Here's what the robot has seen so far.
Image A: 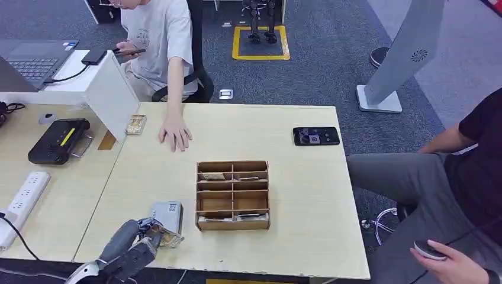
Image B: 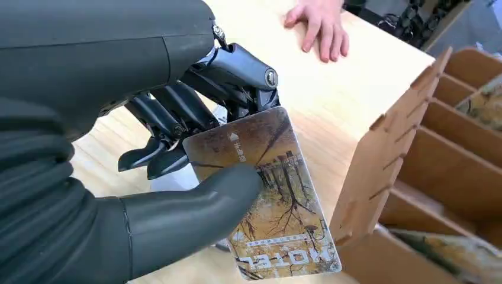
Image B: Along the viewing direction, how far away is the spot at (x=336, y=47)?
15.0 inches.

